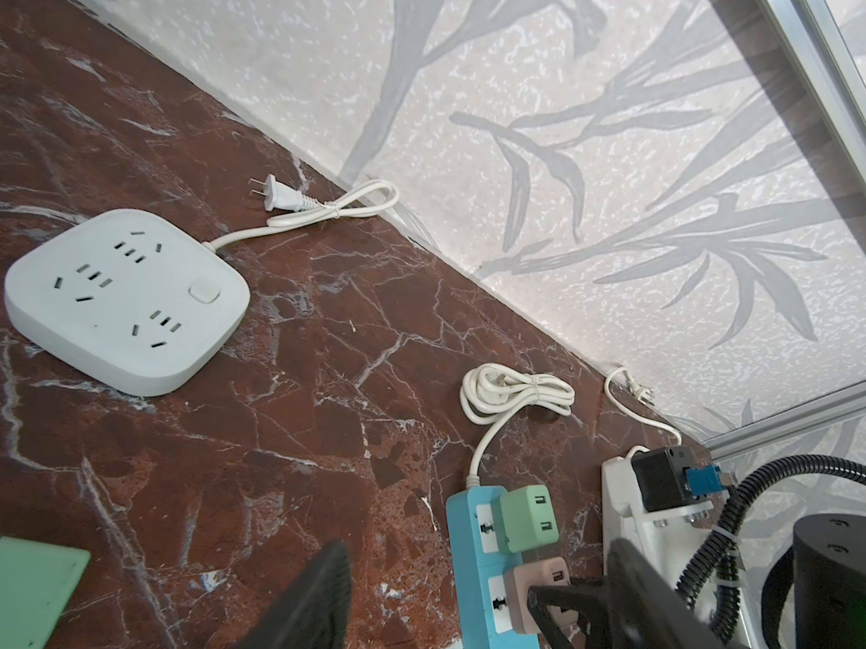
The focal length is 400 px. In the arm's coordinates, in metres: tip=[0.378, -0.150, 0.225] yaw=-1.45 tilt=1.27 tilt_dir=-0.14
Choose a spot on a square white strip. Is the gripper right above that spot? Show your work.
Square white strip: pixel (123, 300)
Going straight down, the gripper lands at: (218, 647)
Offset right in the picture ≈ -0.117 m
Offset up in the picture ≈ 0.150 m
Picture right, in the arm's axes = (cos(yaw), sin(yaw)) = (cos(-1.45), sin(-1.45)) = (0.121, -0.993)
Picture up, in the arm's axes = (-sin(yaw), cos(yaw)) = (0.993, 0.121)
Move = offset right · picture right + offset up · picture up = -0.117 · (0.121, -0.993) + 0.150 · (0.993, 0.121) = (0.135, 0.134) m
Target = tip + move = (0.378, -0.150) + (0.135, 0.134) = (0.513, -0.016) m
Length of the move = √(0.135² + 0.134²) = 0.190 m
Lined up (within 0.02 m)? 0.190 ≥ 0.02, so no
